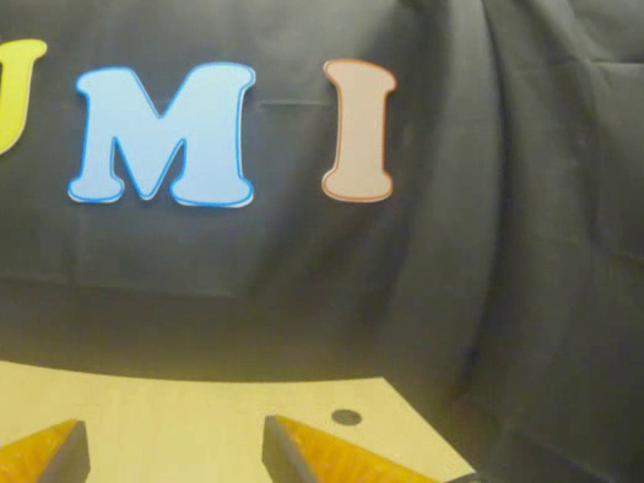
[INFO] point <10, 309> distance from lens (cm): 60
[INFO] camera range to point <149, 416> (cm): 51
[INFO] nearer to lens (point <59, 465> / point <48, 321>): point <59, 465>
